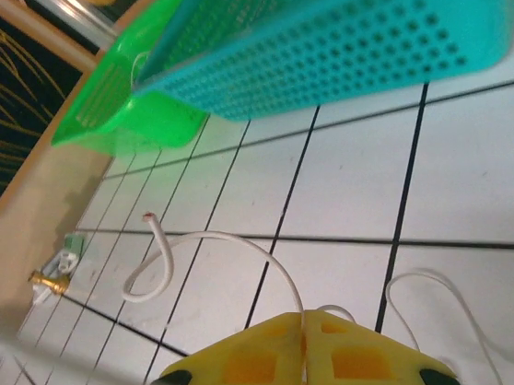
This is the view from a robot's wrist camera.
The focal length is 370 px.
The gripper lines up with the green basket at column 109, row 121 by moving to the left.
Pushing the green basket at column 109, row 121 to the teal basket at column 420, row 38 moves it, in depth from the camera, closer
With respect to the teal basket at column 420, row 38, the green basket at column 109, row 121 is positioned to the left in the frame.
